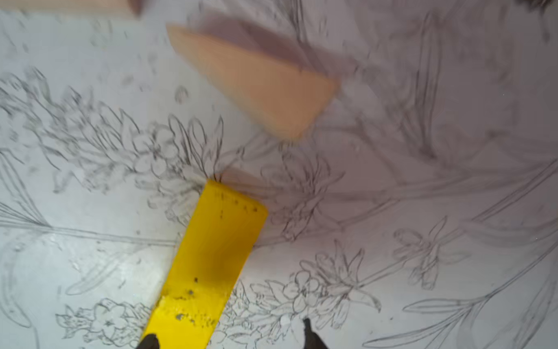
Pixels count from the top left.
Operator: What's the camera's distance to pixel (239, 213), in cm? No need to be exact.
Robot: 12 cm.
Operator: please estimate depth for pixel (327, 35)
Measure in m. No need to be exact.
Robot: 0.13 m.
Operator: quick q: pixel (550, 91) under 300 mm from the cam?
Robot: Yes.
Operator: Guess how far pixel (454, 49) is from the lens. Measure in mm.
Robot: 151 mm.
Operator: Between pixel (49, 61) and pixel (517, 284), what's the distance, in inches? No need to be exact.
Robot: 11 in.
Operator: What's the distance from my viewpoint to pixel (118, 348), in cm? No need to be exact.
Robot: 13 cm.
